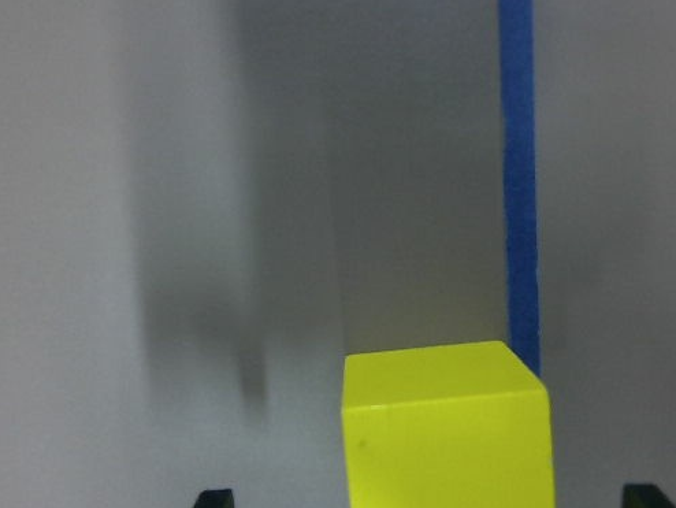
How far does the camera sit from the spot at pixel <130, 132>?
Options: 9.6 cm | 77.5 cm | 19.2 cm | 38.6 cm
19.2 cm
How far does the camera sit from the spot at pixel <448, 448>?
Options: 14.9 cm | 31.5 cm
14.9 cm
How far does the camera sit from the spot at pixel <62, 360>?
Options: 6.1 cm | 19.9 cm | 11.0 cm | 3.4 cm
19.9 cm
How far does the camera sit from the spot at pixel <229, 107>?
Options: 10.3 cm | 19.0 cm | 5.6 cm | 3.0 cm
19.0 cm
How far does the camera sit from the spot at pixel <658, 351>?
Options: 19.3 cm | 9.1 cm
19.3 cm
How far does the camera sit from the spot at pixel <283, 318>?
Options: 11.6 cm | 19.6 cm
19.6 cm
